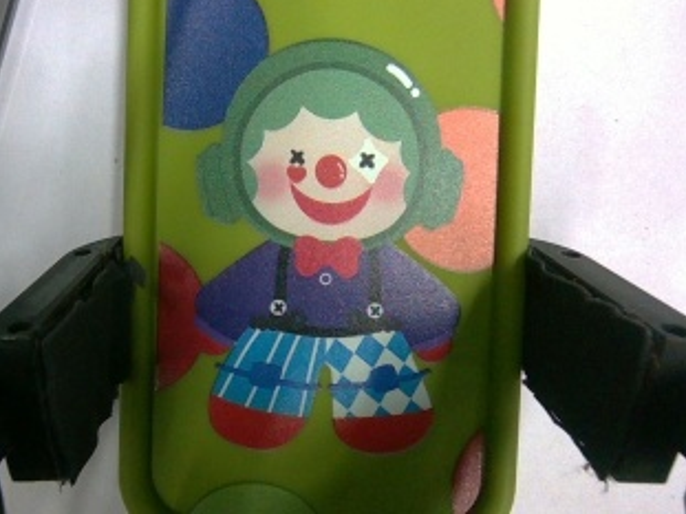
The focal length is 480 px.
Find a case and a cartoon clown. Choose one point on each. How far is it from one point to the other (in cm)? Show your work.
Case: at (329, 100), depth ≈ 8.2 cm
Cartoon clown: at (329, 166), depth ≈ 8.2 cm
Gap in the image plane ≈ 1.1 cm
Depth gap = 8.2 − 8.2 = 0.0 cm
Straight-line distance = √(gap in the image plane² + depth gap²) = √(1.1² + 0.0²) = 1.1 cm
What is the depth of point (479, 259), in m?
0.08
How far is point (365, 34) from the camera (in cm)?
8.1
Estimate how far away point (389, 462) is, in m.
0.09
